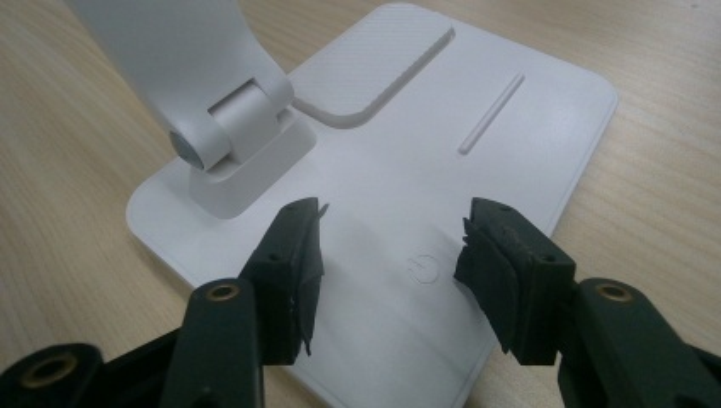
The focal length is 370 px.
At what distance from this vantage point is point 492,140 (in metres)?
0.140

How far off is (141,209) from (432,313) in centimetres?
9.9

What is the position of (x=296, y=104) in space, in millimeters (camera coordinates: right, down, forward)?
(-25, -40, 149)

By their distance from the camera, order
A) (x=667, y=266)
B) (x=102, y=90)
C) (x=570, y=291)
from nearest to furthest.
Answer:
(x=570, y=291) → (x=667, y=266) → (x=102, y=90)

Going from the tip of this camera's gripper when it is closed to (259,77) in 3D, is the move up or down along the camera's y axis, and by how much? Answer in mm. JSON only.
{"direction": "up", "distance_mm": 45}

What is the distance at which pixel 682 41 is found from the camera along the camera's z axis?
19.7cm

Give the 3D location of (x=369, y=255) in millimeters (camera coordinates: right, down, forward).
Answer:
(3, 16, 113)

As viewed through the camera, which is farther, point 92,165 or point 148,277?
point 92,165

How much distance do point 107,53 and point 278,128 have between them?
49 millimetres

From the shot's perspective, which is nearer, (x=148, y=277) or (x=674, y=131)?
(x=148, y=277)

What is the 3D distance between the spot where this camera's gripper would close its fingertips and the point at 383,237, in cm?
0.6

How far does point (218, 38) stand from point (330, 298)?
0.080m

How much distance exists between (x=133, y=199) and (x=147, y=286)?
3.0cm

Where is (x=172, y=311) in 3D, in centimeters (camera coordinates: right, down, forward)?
(-6.1, 3.5, 12.0)

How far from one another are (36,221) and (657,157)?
250 millimetres

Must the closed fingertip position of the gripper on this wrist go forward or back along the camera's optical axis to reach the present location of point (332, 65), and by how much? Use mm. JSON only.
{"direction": "forward", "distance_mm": 48}

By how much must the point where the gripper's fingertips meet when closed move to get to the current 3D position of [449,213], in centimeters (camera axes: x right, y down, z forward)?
(2.1, -0.3, 0.9)

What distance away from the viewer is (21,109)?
0.601 feet

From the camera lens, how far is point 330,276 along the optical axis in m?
0.109

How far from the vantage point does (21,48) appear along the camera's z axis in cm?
21.5

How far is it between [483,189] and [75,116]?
0.630 ft

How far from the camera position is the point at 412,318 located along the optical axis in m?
0.102

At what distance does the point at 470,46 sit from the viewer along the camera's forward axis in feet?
0.567

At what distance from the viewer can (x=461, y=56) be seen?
0.168 metres

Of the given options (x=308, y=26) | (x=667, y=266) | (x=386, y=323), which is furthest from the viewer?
(x=308, y=26)

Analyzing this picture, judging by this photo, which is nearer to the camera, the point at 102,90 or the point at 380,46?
the point at 380,46

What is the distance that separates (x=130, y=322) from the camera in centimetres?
11.8
